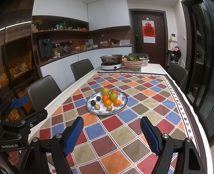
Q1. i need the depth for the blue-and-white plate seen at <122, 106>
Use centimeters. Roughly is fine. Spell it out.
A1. Forty centimetres

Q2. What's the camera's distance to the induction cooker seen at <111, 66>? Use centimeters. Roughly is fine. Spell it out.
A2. Ninety-five centimetres

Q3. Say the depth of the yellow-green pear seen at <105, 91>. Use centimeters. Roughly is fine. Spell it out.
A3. Fifty centimetres

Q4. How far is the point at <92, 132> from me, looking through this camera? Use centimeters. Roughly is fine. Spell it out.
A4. Thirty centimetres

